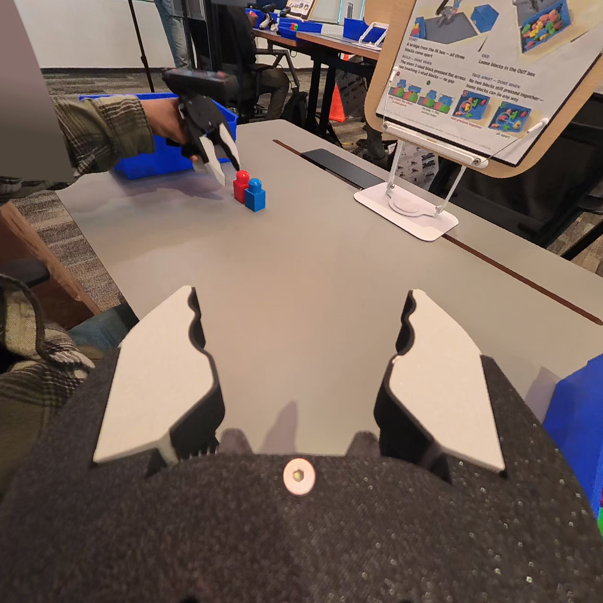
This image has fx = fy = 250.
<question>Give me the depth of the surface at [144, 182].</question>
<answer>56.0 centimetres</answer>
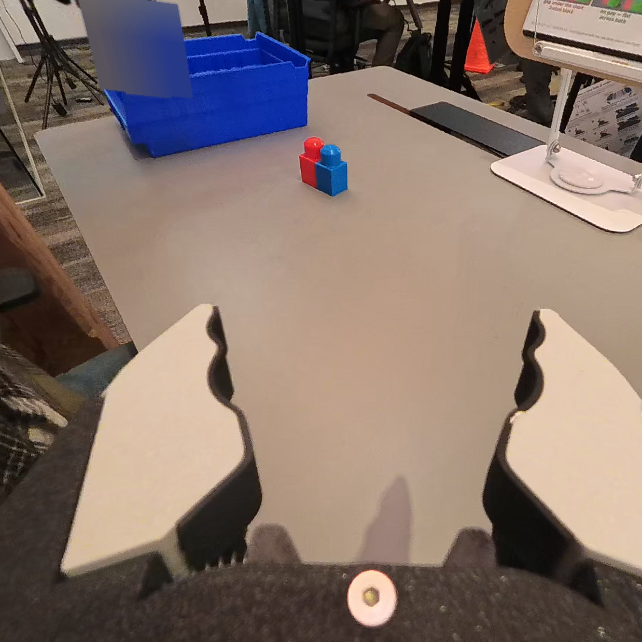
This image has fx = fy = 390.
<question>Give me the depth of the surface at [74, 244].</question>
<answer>184.9 centimetres</answer>
